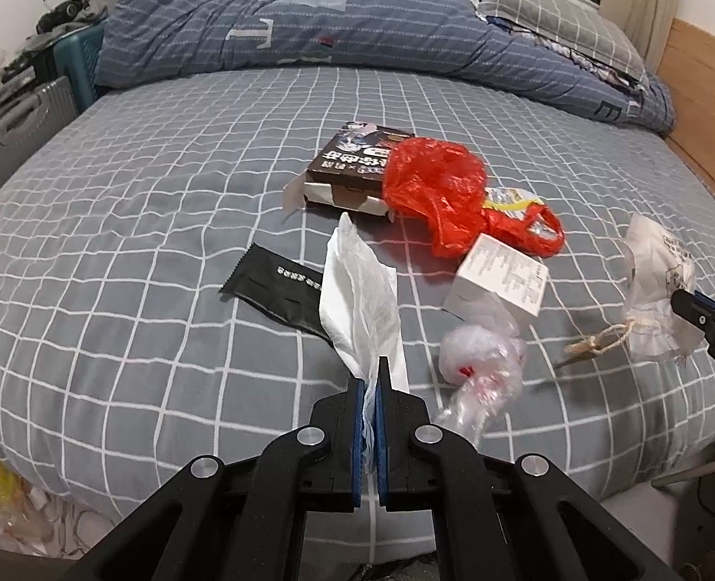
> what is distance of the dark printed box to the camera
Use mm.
311 mm.
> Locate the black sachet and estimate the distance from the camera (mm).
(277, 288), 257 mm
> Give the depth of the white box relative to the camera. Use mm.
238 mm.
